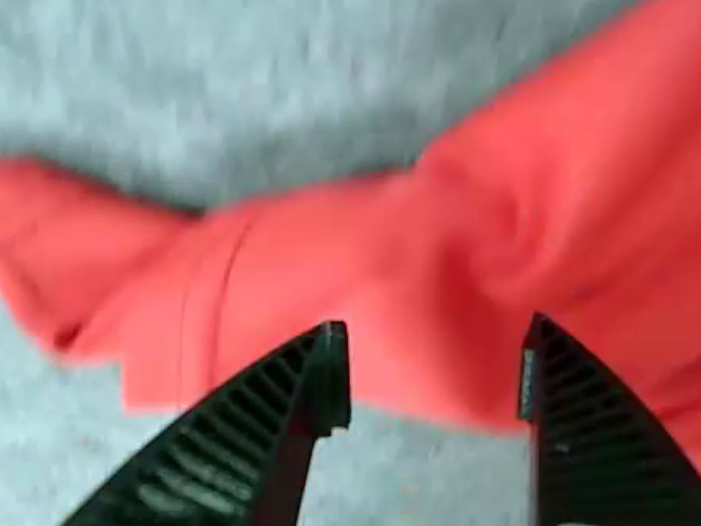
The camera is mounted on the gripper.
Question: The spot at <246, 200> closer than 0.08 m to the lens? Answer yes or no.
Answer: no

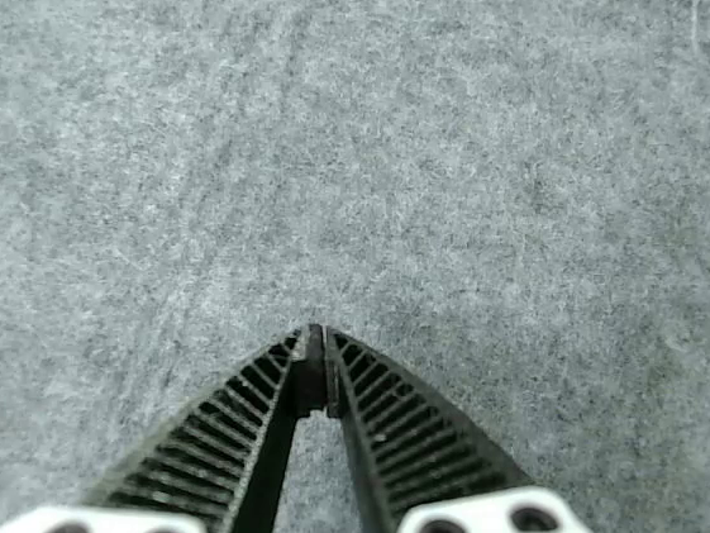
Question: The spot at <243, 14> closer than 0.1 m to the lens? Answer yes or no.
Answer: no

